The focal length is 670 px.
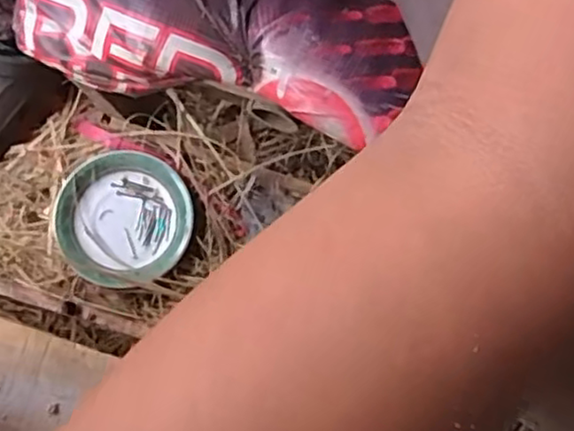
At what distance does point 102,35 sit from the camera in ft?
1.659

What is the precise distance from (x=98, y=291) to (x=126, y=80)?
9.53 inches

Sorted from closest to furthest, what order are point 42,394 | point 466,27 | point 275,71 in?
point 466,27
point 42,394
point 275,71

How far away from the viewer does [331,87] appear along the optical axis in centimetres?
46.0

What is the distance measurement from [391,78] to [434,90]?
31.9cm

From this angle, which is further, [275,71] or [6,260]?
[6,260]

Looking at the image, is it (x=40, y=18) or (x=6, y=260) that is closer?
(x=40, y=18)

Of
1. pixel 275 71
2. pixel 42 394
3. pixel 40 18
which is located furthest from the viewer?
pixel 40 18

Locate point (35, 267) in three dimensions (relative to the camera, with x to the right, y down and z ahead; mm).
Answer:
(-252, 52, 676)

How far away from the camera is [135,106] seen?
2.233 feet

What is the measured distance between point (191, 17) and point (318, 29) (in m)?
0.093

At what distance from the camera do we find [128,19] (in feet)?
1.615

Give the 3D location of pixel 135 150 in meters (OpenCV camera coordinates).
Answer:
(-0.157, -0.067, 0.695)

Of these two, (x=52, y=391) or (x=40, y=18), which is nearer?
(x=52, y=391)

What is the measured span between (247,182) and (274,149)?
6.8 centimetres

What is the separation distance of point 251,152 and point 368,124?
0.919ft

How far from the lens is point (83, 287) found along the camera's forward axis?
0.670 m

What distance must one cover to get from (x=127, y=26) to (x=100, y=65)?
0.044m

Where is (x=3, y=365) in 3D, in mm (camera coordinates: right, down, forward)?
(-144, 76, 342)

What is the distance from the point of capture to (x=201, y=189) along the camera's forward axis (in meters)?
0.689

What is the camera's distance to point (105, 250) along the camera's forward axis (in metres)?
0.675

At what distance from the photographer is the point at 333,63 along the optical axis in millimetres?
463

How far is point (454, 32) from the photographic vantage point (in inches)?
5.91
